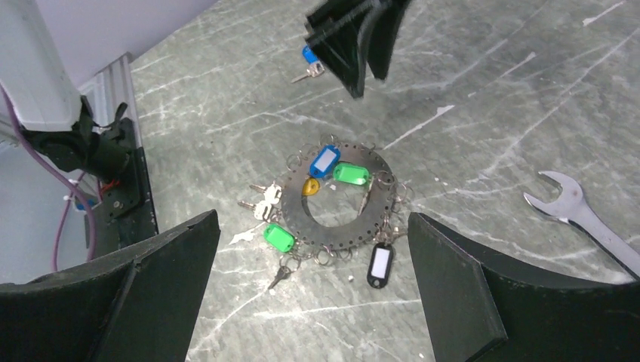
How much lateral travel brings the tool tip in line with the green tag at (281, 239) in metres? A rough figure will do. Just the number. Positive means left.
0.05
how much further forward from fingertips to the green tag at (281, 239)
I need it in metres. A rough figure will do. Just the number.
0.12
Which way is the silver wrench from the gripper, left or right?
right
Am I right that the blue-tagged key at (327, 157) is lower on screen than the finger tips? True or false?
False
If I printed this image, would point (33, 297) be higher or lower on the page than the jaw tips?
Lower
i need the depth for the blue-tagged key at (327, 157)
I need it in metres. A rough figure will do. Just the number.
0.41
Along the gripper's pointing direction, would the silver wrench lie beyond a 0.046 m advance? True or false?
True
